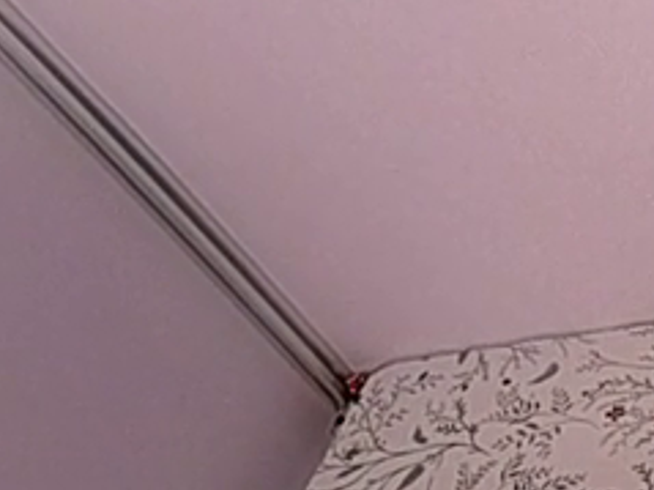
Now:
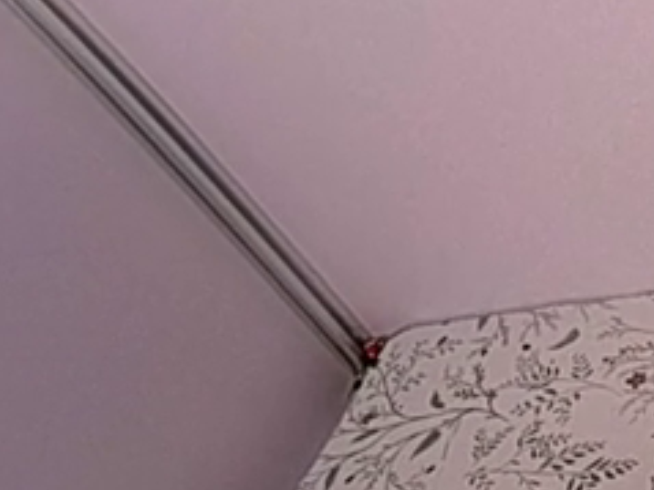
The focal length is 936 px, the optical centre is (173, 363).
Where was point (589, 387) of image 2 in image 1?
[569, 421]
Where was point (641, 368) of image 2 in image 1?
[620, 401]
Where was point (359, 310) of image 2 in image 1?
[340, 346]
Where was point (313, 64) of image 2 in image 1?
[293, 108]
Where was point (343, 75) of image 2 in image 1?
[323, 119]
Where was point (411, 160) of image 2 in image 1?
[391, 201]
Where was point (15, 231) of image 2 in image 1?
[1, 276]
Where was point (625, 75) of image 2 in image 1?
[600, 117]
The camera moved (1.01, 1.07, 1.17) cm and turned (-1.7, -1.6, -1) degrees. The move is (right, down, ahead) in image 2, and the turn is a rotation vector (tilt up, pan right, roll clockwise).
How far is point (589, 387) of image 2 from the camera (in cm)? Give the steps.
Same point in image 1: (569, 421)
Lens distortion: too large to triangulate
Depth: about 61.2 cm
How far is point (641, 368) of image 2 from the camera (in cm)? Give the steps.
Same point in image 1: (620, 401)
Lens distortion: too large to triangulate
Depth: about 58.5 cm
